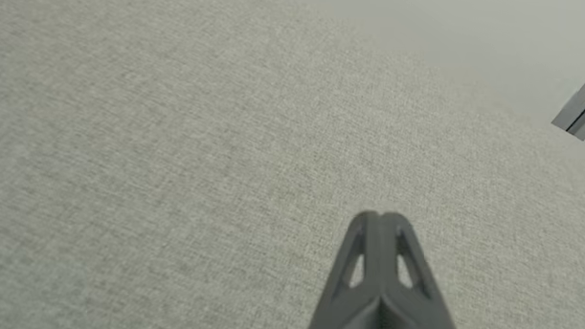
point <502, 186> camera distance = 26.6 cm
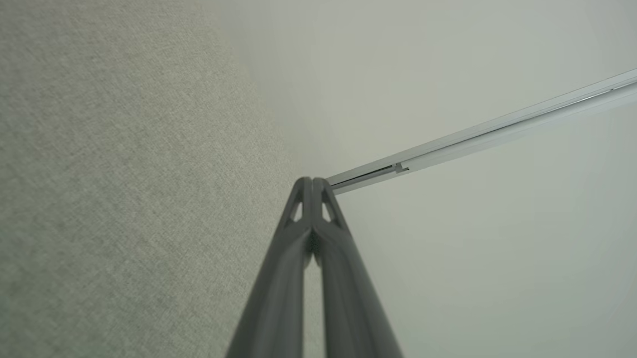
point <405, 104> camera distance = 66.6 cm
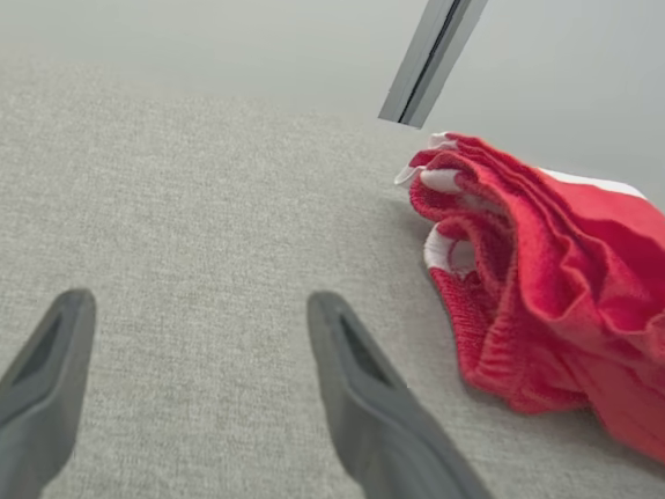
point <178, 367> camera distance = 18.3 cm
